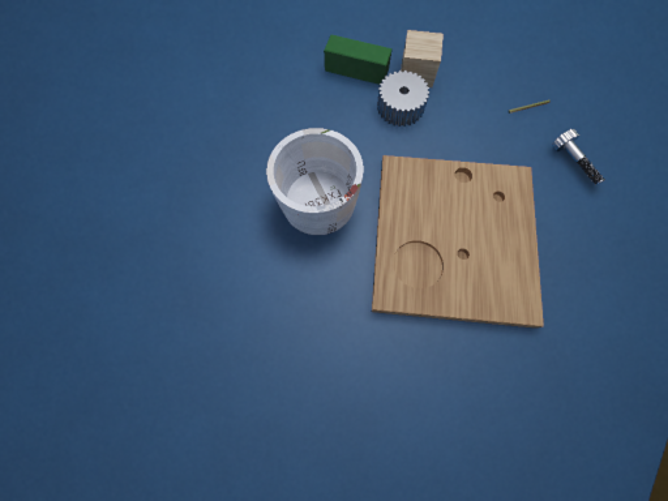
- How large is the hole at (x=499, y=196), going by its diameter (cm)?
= 0.9
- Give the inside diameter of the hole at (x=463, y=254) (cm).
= 0.9
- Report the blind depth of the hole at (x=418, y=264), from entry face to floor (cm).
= 0.4
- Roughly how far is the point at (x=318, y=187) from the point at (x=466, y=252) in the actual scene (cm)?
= 12.5
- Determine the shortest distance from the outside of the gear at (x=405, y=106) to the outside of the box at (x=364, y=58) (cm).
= 0.6
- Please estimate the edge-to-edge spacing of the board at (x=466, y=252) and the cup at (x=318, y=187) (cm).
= 1.8
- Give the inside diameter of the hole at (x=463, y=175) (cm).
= 1.4
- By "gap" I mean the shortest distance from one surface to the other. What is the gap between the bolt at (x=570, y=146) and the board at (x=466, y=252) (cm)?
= 3.0
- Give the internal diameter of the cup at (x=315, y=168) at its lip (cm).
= 5.7
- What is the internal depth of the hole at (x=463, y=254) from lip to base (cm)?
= 0.6
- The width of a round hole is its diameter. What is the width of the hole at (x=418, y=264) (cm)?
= 3.7
